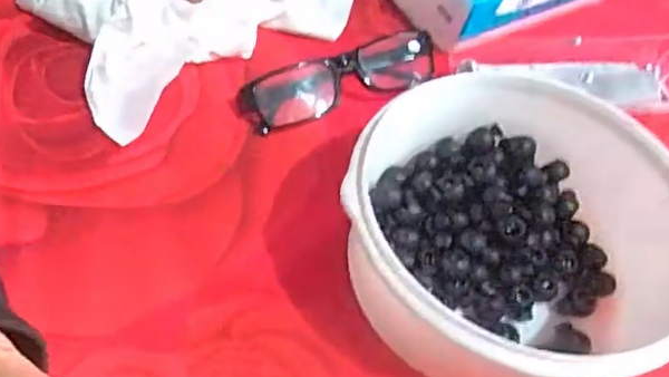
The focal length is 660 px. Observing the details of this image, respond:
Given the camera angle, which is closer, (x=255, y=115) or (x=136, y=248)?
(x=136, y=248)

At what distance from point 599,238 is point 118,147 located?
0.277 meters

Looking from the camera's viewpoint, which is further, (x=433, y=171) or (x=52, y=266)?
(x=433, y=171)

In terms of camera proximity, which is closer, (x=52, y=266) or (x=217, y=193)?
(x=52, y=266)

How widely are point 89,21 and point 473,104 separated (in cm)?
23.7

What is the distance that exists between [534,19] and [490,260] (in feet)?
0.729

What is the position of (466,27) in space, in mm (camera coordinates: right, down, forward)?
(85, -106, 455)

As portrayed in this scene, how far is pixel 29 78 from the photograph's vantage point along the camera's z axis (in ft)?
1.316

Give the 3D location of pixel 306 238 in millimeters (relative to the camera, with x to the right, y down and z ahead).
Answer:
(-17, 28, 374)

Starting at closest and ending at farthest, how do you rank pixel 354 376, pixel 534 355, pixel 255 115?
pixel 534 355 < pixel 354 376 < pixel 255 115

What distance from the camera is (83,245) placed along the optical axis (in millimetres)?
342

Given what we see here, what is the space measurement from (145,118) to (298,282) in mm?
138

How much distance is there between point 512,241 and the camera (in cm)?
36.7

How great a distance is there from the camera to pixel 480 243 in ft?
1.194

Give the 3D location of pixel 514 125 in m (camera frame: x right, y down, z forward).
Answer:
(0.098, -0.035, 0.385)

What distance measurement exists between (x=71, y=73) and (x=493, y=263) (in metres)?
0.277

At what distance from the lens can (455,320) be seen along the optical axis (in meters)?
0.272

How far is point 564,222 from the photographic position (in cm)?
38.6

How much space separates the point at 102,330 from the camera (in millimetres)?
316

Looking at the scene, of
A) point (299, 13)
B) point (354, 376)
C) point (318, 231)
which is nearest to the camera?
point (354, 376)

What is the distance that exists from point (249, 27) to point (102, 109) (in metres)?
0.106

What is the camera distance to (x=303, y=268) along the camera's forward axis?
0.361 meters

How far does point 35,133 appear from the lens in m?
0.375
